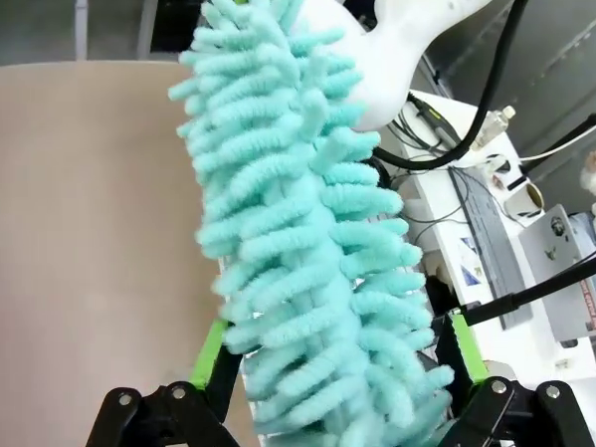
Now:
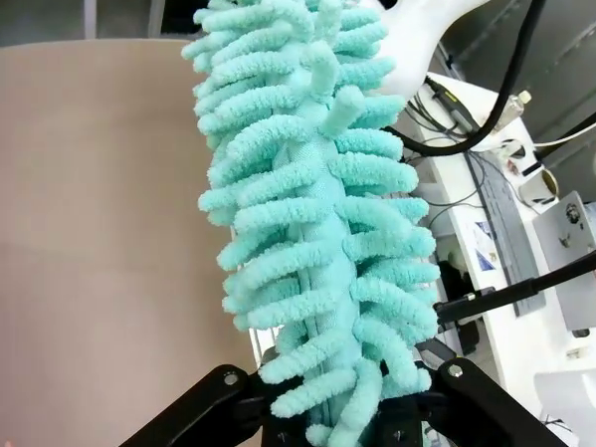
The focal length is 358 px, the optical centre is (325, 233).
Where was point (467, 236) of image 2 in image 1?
[451, 252]
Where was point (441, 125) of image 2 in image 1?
[425, 143]
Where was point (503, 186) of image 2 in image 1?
[488, 201]
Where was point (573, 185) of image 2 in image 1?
[559, 197]
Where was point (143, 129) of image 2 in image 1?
[134, 152]
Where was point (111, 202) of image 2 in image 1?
[103, 224]
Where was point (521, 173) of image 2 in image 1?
[506, 188]
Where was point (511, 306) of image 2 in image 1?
[497, 319]
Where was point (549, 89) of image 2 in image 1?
[536, 101]
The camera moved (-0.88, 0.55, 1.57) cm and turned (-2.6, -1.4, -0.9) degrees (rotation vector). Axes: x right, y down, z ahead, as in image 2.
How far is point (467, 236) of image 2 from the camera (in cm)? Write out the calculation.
In image 1: (451, 252)
Lens distortion: too large to triangulate
Depth by eye ≈ 73.0 cm
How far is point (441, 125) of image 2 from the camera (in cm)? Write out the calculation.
In image 1: (425, 143)
Lens distortion: too large to triangulate
Depth by eye ≈ 81.2 cm
